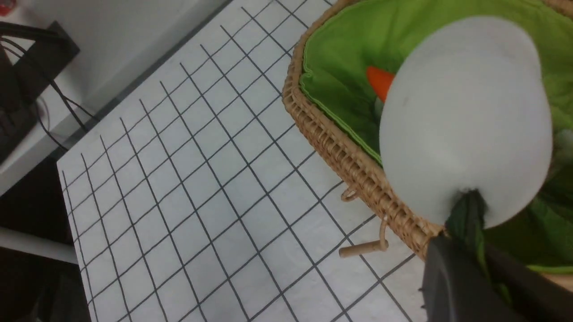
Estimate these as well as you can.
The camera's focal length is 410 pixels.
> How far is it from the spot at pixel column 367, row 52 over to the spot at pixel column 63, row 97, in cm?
About 60.0 cm.
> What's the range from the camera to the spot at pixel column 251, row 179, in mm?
About 491 mm.
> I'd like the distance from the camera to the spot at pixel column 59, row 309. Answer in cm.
About 132.6 cm.
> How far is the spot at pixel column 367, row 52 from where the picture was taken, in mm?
About 365 mm.
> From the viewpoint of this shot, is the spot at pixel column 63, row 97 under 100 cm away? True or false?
True.
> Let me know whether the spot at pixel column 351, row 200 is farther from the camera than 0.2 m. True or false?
True.
